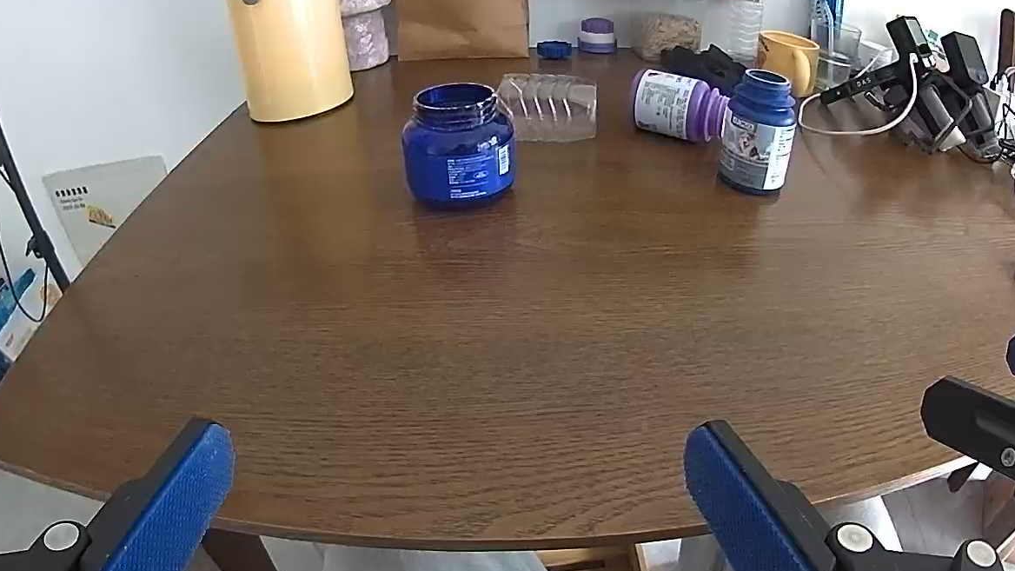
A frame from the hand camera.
1. With the origin at the wide blue jar and x increasing to the right in the image, is the yellow jug's x coordinate negative or positive?
(a) negative (b) positive
a
2. Which sits closer to the frame's left border: the wide blue jar or the yellow jug?
(a) the wide blue jar (b) the yellow jug
b
